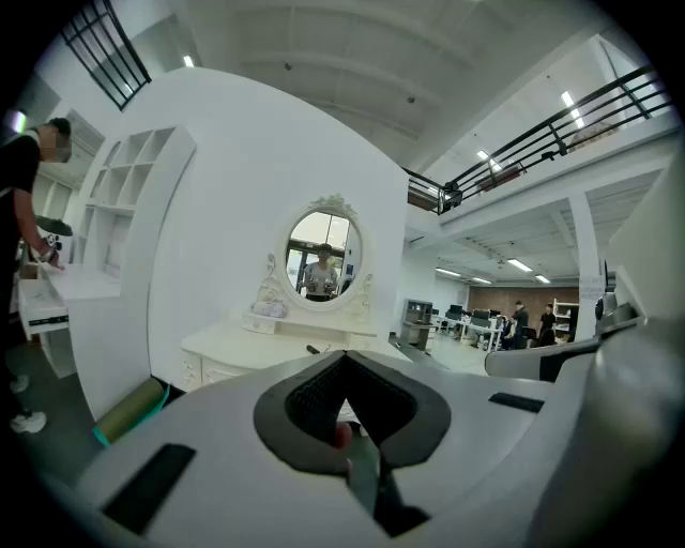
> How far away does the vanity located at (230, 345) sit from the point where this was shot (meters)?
About 0.51 meters from the camera.
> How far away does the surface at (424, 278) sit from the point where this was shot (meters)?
About 4.39 meters from the camera.
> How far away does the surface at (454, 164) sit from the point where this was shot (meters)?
About 3.47 meters from the camera.
